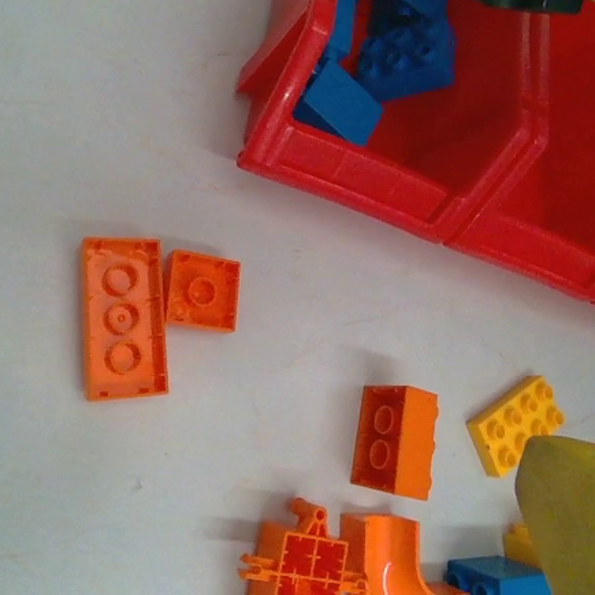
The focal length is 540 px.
**Question:** Which should a helper touch first if told to work through the objects from right to left in this photo, the small orange square @ 201,289 or the yellow brick @ 513,423?
**Answer:** the yellow brick

**Question:** If you ran np.flipud on the photo, which side would the long orange plate @ 126,318 appear on, left or right?
**Answer:** left

**Question:** In standard image coordinates, where y grows downward, which of the yellow brick @ 513,423 or the small orange square @ 201,289 has the larger y value?
**Answer:** the yellow brick

**Question:** Pulling a string tight with the chunkier orange brick @ 393,441 as the anchor and the small orange square @ 201,289 as the far end, which way does it stretch in the image, right or left?
**Answer:** left

**Question:** Which of the chunkier orange brick @ 393,441 or the small orange square @ 201,289 sits with a smaller gap to the image's lower border?
**Answer:** the chunkier orange brick

**Question:** In Hebrew reading order, which of the chunkier orange brick @ 393,441 or the yellow brick @ 513,423 would be read first?
**Answer:** the yellow brick

